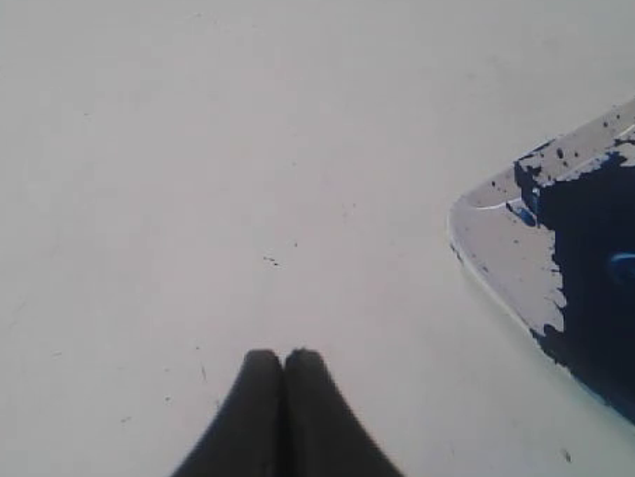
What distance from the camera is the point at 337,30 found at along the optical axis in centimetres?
48.3

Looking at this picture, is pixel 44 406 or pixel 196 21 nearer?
pixel 44 406

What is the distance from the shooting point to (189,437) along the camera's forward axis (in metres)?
0.257

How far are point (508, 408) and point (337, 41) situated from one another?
28.9 cm

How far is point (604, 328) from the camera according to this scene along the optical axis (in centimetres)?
29.2

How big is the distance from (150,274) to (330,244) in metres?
0.085

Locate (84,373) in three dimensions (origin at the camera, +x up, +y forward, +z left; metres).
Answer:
(-0.054, 0.274, 0.093)

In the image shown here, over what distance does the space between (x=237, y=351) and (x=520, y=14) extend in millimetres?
348

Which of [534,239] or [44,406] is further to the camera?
[534,239]

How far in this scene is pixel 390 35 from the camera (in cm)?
47.8

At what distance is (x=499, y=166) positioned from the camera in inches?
14.80

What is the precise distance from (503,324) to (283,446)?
8.84 inches

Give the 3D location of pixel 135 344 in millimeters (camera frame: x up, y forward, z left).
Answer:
(-44, 285, 76)

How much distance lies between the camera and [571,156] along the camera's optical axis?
14.33 inches

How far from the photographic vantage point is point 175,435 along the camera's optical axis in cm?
25.7

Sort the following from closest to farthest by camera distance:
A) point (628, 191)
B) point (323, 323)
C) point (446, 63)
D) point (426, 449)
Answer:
point (426, 449) < point (323, 323) < point (628, 191) < point (446, 63)

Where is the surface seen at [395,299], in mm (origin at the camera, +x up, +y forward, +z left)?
(-27, 306, -34)

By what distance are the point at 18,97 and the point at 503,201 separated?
290 mm

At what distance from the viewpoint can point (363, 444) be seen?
0.088 meters

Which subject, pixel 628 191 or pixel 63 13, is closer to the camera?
pixel 628 191

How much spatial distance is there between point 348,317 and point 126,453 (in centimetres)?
10.5

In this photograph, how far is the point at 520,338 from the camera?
29.5 cm

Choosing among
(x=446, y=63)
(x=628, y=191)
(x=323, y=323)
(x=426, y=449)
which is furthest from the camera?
(x=446, y=63)
